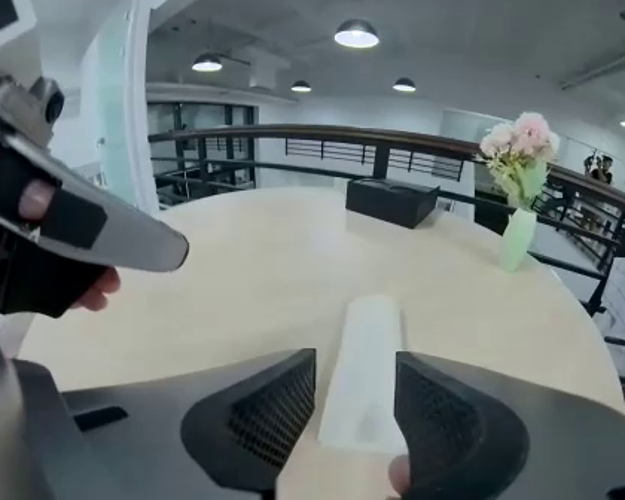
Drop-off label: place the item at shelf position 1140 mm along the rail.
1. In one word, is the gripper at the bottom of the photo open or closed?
Open
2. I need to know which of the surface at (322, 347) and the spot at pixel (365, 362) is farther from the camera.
Of the surface at (322, 347) and the spot at pixel (365, 362), the one sitting further away is the surface at (322, 347).
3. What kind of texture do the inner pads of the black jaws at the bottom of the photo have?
They have a textured, grid-like pattern.
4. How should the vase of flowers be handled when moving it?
Grip the vase gently around its body and keep it upright so the flowers aren't crushed or tipped out.
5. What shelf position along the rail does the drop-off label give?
The label gives a shelf position of 1140 mm.
